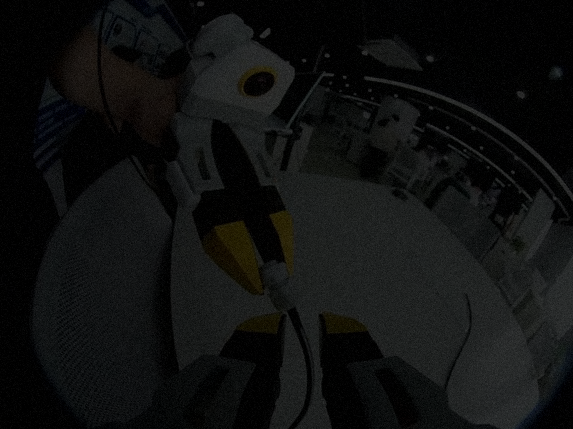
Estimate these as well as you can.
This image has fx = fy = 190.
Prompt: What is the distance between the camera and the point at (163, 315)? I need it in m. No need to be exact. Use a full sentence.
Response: From where the picture was taken, the point at (163, 315) is about 0.20 m away.

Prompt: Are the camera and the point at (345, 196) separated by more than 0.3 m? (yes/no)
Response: Yes

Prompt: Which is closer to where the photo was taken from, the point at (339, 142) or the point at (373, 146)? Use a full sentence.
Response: Of the point at (339, 142) and the point at (373, 146), the shallower in depth is the point at (373, 146).

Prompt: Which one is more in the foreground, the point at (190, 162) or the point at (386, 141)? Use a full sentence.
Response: In the depth comparison of the point at (190, 162) and the point at (386, 141), the closer one is the point at (190, 162).

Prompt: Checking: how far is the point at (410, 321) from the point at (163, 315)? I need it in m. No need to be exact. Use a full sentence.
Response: The point at (410, 321) and the point at (163, 315) sit about 0.44 m from each other.

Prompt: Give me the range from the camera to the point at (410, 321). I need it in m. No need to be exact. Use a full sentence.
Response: Seen from the camera, the point at (410, 321) lies at a depth of 0.29 m.

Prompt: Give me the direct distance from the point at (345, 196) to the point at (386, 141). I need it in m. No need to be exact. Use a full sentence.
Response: The distance of the point at (345, 196) from the point at (386, 141) is about 3.04 m.

